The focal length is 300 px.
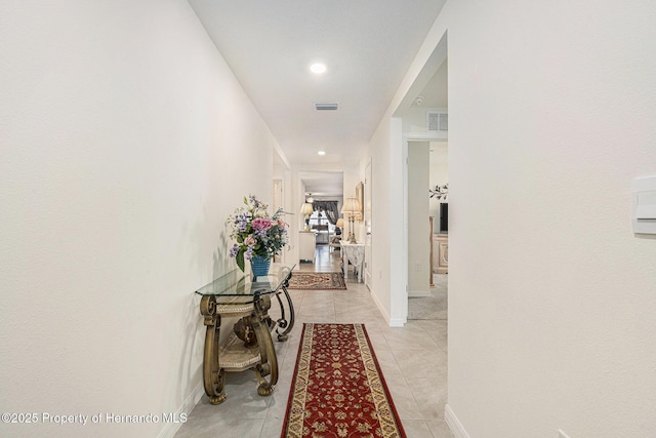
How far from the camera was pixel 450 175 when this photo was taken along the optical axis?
5.84 ft

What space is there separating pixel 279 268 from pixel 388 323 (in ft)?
4.82

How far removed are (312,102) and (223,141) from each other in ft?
4.12

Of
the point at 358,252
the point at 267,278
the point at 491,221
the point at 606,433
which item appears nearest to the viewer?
the point at 606,433

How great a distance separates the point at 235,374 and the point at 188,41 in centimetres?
236

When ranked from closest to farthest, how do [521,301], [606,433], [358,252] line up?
[606,433] < [521,301] < [358,252]

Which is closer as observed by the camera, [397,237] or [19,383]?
[19,383]

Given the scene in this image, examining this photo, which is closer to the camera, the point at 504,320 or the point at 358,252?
the point at 504,320

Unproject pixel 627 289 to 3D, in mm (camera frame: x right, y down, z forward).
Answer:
(717, 169, 707)

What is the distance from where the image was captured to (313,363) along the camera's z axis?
8.18 feet

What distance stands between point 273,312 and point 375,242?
179 cm

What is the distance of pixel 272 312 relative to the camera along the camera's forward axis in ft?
12.7

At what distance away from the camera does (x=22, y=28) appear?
0.83 m

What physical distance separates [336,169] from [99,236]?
6265mm

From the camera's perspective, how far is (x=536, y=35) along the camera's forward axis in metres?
1.00

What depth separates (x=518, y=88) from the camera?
3.61 ft

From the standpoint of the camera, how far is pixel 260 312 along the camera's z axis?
2.02 m

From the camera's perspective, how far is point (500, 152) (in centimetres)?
123

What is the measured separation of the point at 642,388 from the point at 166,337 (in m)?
1.84

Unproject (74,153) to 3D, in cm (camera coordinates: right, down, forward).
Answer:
(-86, -22, 100)

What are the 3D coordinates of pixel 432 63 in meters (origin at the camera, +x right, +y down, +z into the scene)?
(0.76, -1.14, 2.17)

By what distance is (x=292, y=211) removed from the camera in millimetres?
6883

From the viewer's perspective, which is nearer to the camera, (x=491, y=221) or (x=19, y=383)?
(x=19, y=383)
